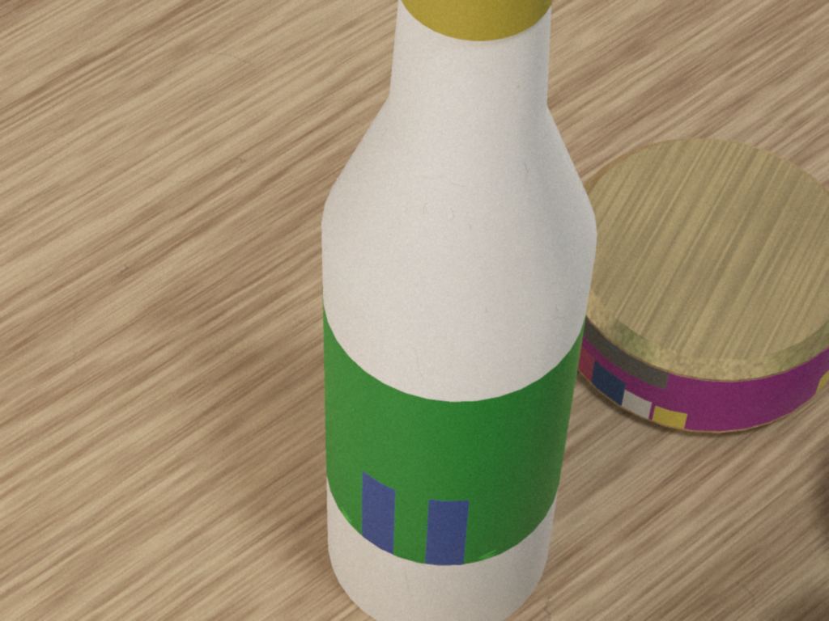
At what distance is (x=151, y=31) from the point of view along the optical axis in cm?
67.1

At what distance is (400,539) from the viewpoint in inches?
20.06

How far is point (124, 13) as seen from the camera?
0.675 meters

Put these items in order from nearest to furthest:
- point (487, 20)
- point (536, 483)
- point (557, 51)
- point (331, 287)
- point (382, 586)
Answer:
point (487, 20)
point (331, 287)
point (536, 483)
point (382, 586)
point (557, 51)

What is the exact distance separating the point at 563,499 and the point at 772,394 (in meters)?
0.064

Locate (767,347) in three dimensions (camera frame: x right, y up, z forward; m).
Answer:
(0.095, -0.010, 0.563)

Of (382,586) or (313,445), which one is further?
(313,445)

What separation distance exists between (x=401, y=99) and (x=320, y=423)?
0.638 feet

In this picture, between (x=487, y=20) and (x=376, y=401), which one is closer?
(x=487, y=20)

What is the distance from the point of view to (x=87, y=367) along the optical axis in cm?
59.5

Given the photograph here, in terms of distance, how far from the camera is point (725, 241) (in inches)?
22.96

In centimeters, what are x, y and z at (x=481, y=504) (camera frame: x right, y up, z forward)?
(1.6, -4.6, 49.3)

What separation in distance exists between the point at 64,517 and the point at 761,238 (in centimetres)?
20.8

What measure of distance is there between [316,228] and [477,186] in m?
0.216

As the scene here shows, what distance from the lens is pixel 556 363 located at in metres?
0.460

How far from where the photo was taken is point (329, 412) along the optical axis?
0.497 meters

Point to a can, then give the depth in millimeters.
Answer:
(707, 285), 574 millimeters

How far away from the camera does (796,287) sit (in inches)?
22.61
